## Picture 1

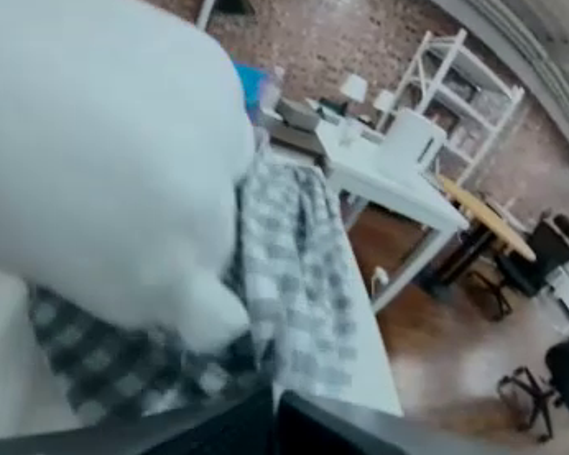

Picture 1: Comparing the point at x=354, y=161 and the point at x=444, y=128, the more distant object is the point at x=444, y=128.
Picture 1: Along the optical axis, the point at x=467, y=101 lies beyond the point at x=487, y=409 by 1.49m.
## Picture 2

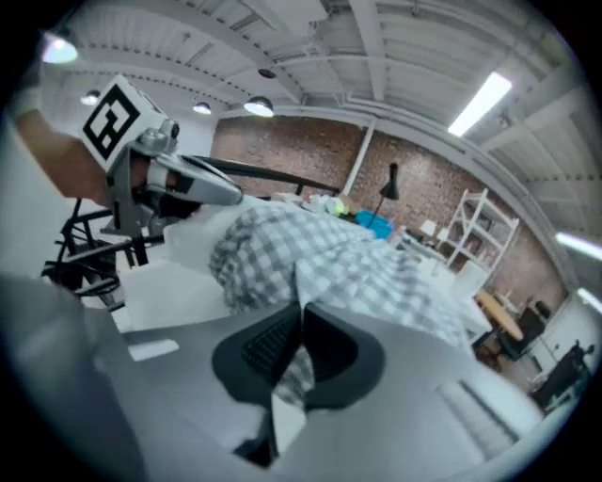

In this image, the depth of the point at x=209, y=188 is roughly 0.13m.
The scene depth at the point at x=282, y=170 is 3.46m.
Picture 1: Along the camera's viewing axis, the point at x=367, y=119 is 2.50m out.
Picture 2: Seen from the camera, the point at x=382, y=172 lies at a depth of 2.40m.
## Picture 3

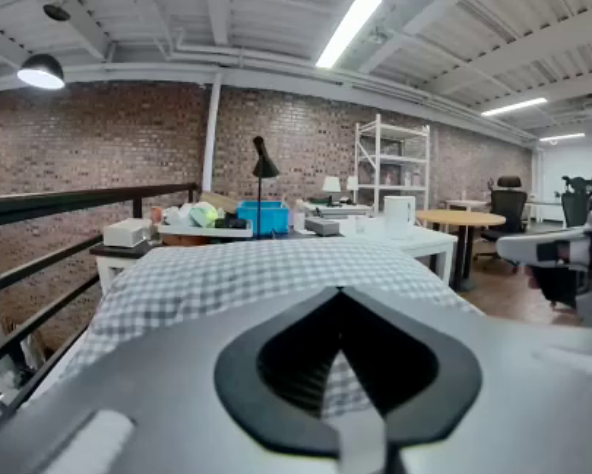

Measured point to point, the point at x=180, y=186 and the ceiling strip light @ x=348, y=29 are 2.26m apart.
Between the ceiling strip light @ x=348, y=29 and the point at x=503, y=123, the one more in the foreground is the ceiling strip light @ x=348, y=29.
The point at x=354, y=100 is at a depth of 2.94m.
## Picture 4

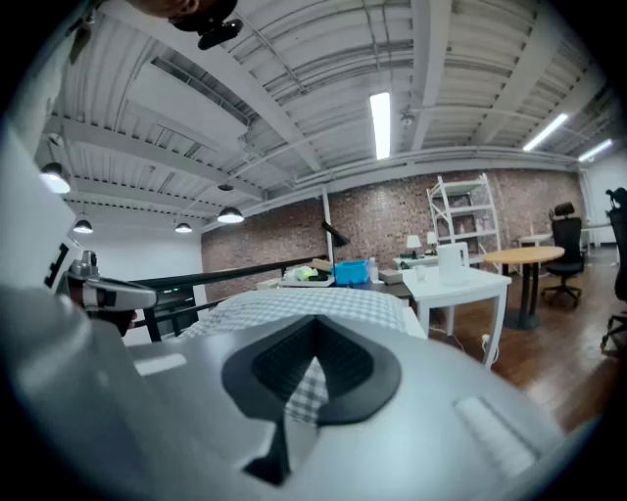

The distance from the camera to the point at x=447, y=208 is 1.81m.
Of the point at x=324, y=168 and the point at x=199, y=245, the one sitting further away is the point at x=199, y=245.
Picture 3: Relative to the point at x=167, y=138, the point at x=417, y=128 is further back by 0.58m.
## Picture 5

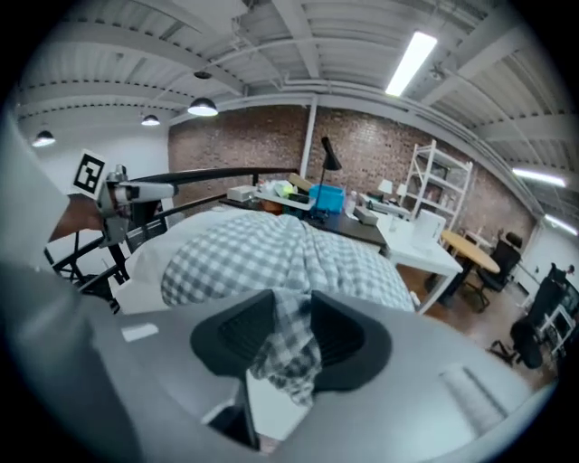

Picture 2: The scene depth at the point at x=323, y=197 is 0.86m.
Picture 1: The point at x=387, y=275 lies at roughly 1.79m from the camera.
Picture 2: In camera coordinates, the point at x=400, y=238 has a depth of 0.97m.
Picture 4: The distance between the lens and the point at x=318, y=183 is 3.32m.
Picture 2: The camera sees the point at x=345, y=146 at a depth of 2.63m.
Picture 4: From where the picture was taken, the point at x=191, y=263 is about 5.10m away.
